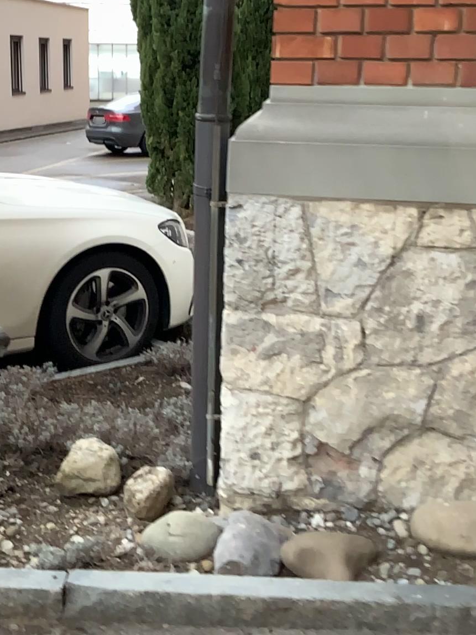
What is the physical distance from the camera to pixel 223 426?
105 inches

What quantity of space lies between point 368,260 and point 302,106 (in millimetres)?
468

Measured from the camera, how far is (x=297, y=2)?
2.39 meters

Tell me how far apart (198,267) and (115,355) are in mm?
1943

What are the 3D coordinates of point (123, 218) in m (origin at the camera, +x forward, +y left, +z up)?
(4.56, 0.60, 0.52)

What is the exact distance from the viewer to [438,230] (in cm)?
244

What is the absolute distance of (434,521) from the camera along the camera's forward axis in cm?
252

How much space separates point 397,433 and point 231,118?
103 cm

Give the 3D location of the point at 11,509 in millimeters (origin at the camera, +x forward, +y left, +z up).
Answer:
(2915, 741, -624)

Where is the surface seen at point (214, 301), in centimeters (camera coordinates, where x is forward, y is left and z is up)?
(282, 7, 5)

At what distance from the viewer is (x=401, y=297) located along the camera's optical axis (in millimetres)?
2501

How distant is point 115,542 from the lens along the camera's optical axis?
2.71m

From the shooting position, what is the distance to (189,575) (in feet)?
7.70

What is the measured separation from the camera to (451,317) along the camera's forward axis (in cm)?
251

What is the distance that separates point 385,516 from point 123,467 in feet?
3.29

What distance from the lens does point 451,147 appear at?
238 centimetres
